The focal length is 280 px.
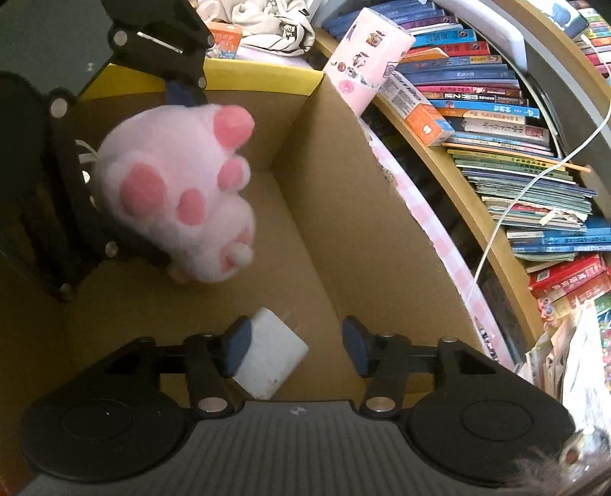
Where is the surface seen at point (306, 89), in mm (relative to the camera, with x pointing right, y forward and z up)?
(8, 193, 127)

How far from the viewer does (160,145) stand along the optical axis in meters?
0.108

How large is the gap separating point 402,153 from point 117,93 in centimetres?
46.5

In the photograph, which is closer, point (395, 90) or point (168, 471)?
point (168, 471)

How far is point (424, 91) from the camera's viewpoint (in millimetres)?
391

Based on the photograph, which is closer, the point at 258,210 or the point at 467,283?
the point at 258,210

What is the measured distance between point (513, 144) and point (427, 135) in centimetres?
14.2

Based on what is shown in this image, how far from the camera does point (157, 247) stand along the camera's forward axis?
126 mm

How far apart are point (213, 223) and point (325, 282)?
0.138m

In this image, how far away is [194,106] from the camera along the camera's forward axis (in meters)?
0.135

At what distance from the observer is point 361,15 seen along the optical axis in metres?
0.265

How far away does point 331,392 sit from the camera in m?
0.206

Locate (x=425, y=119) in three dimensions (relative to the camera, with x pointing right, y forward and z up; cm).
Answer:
(19.5, 36.6, 20.4)

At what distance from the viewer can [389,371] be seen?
0.236 feet

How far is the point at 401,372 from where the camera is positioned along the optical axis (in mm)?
71

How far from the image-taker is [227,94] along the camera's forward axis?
0.556ft

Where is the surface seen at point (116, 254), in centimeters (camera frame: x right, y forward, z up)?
(-8.0, 11.0, 0.0)

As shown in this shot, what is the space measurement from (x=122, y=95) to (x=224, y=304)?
16.3cm

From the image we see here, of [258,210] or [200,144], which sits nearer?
[200,144]

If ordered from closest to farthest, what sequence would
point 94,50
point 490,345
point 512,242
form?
point 94,50
point 490,345
point 512,242

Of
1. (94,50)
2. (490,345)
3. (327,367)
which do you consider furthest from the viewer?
(490,345)

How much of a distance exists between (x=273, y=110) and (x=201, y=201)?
122 mm

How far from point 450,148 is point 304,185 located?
318 mm
